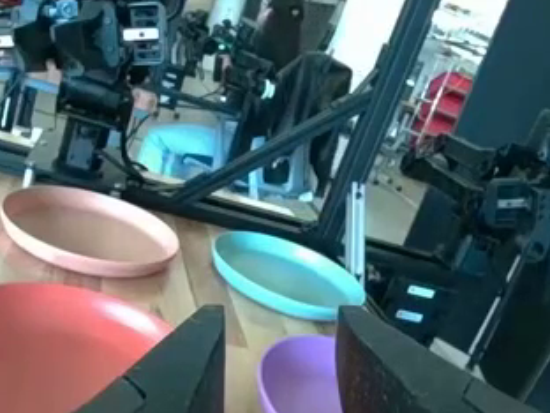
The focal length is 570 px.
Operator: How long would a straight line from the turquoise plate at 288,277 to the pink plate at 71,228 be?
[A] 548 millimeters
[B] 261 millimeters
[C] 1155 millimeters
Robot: [B] 261 millimeters
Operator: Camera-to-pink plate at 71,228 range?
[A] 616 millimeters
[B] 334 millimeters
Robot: [A] 616 millimeters
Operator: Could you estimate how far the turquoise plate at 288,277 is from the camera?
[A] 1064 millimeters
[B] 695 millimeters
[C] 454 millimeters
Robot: [B] 695 millimeters
